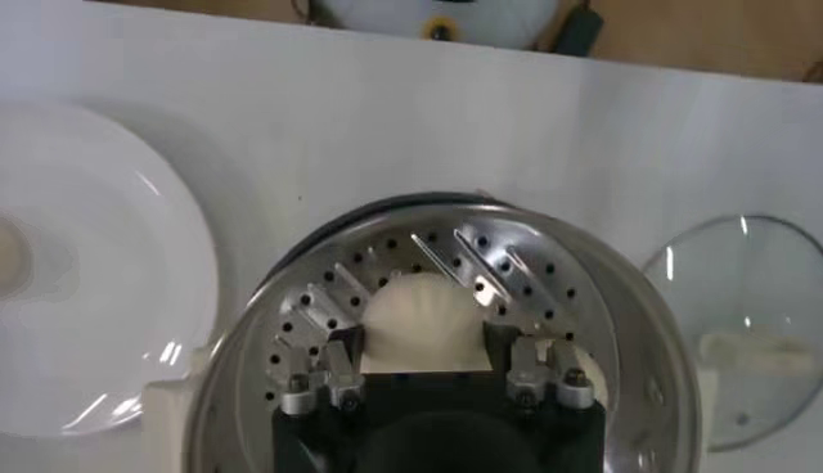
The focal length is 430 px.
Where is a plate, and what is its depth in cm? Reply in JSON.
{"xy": [91, 296], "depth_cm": 40.9}
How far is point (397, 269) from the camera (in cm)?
29.3
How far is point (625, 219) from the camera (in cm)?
46.0
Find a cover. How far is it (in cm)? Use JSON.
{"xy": [754, 321], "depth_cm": 49.8}
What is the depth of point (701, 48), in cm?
116.9
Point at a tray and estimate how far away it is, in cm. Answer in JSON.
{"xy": [515, 278], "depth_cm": 30.3}
